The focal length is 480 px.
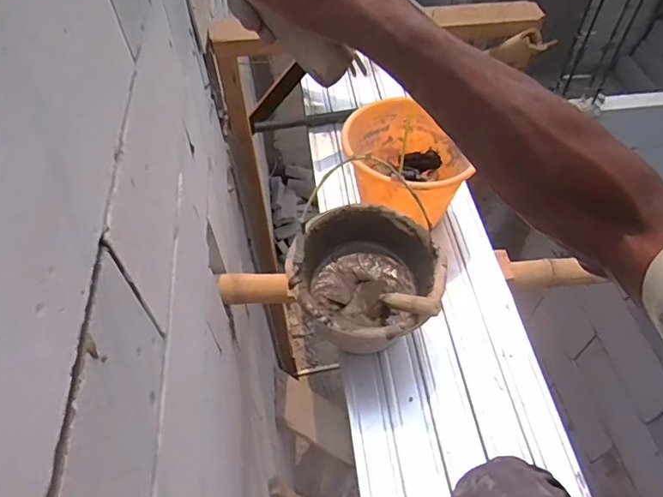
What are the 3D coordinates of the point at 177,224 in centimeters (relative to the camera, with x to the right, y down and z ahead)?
(-23.7, -3.6, 77.8)

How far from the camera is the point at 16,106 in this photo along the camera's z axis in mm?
380

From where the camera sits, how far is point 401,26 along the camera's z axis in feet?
1.02

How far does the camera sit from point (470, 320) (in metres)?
1.01

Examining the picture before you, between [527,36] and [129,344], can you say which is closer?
[129,344]

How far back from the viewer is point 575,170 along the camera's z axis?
0.30m

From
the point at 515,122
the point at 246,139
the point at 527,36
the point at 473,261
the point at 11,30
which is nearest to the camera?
the point at 515,122

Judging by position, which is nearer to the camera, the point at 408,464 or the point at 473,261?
the point at 408,464

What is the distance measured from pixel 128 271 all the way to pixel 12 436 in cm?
23.9

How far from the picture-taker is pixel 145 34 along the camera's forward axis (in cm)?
74.7

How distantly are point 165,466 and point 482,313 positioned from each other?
0.70 meters

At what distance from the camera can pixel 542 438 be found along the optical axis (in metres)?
0.84

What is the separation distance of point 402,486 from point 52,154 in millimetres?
710

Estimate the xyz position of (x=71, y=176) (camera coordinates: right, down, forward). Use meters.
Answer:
(-0.226, -0.061, 0.449)

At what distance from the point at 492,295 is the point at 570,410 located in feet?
2.79

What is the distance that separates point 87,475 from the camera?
38.9 centimetres

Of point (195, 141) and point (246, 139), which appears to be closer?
point (195, 141)

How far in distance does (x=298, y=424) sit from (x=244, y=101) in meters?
1.50

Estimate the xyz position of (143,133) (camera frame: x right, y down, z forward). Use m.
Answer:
(-0.243, -0.149, 0.667)

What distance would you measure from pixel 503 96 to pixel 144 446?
48.7 centimetres

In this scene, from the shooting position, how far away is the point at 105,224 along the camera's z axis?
495mm

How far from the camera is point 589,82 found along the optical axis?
1611mm

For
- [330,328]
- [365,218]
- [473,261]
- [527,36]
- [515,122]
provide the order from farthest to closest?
[527,36]
[473,261]
[365,218]
[330,328]
[515,122]
